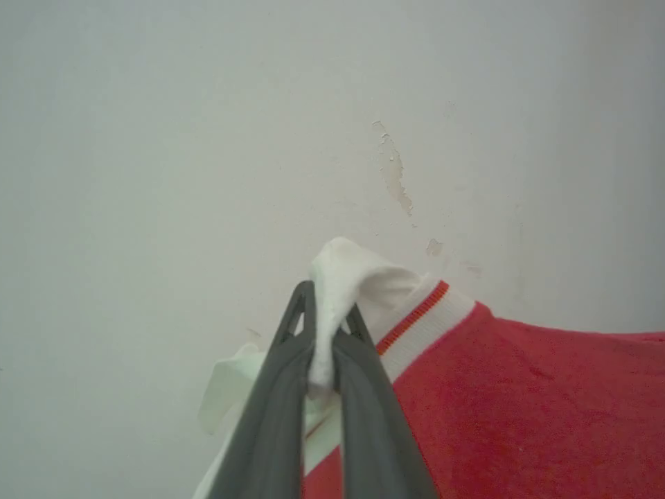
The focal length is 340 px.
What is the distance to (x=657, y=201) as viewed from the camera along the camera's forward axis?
1.340 ft

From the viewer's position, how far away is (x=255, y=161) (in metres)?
0.28

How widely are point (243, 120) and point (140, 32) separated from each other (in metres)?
0.10

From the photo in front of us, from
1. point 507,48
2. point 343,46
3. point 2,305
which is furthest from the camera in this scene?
point 507,48

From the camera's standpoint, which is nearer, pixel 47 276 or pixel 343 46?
pixel 47 276

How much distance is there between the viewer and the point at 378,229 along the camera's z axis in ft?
0.99

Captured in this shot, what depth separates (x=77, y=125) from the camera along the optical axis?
0.828ft

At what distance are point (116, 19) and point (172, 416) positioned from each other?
12.84 inches

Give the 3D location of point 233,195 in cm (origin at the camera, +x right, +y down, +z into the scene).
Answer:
(-8.1, -4.4, 27.8)

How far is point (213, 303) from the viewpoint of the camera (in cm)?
27.1

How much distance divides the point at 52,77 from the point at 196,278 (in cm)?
18.6

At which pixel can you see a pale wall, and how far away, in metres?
(99,138), 0.255 metres

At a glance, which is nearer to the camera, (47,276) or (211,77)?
(47,276)

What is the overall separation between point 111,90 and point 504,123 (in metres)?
0.35

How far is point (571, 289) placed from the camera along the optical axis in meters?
0.36

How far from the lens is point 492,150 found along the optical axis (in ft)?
1.09

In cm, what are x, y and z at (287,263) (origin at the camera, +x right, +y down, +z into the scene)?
(-3.8, 1.2, 28.6)

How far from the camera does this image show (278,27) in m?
0.30
